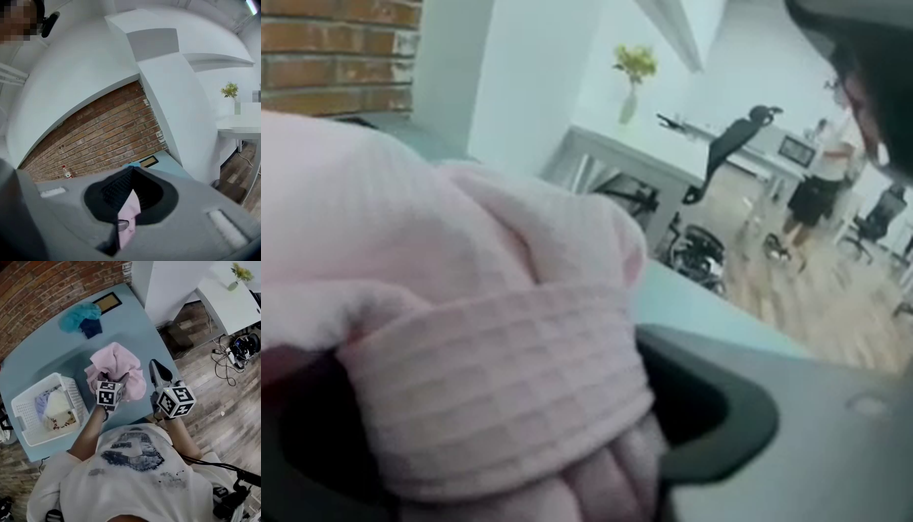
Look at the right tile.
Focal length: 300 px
[INFO] camera range to the spot at pixel (635, 40): 1.5 m
[INFO] distance camera to the spot at pixel (756, 16): 3.3 m
[INFO] the spot at pixel (572, 73) vs the spot at pixel (725, 230) nearer: the spot at pixel (572, 73)
[INFO] farther target (the spot at pixel (648, 297), the spot at pixel (711, 281)): the spot at pixel (711, 281)
[INFO] 3D dist the spot at pixel (648, 297) to the spot at pixel (635, 40): 1.7 m
[INFO] the spot at pixel (285, 53) distance from lens: 0.2 m
